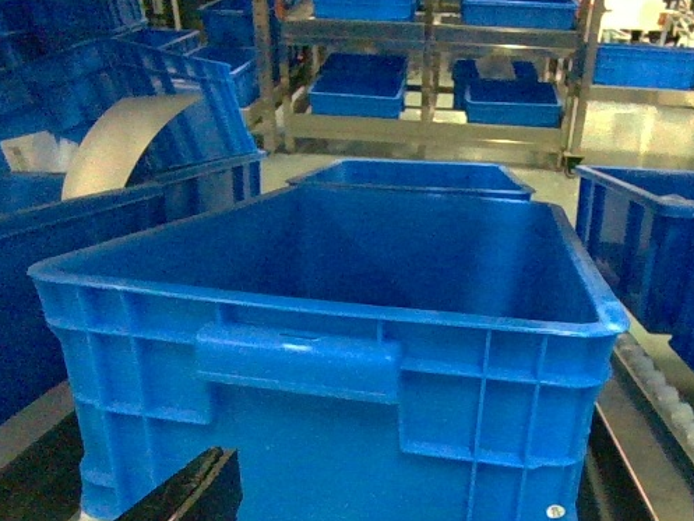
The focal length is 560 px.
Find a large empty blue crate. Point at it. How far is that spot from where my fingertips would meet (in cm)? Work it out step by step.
Where the fingertips would meet: pixel (474, 451), depth ≈ 10.0 cm
Large empty blue crate: pixel (330, 437), depth ≈ 31.6 cm
Ahead = object depth - fingertip depth = 31.6 - 10.0 = 21.6 cm
Right of the fingertips ≈ -6.2 cm
Down from the fingertips ≈ 4.1 cm
Total distance = √(ahead² + right² + down²) = √(21.6² + (-6.2)² + 4.1²) = 22.8 cm
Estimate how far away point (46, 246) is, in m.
0.499
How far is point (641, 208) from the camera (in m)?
0.766
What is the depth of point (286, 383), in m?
0.284
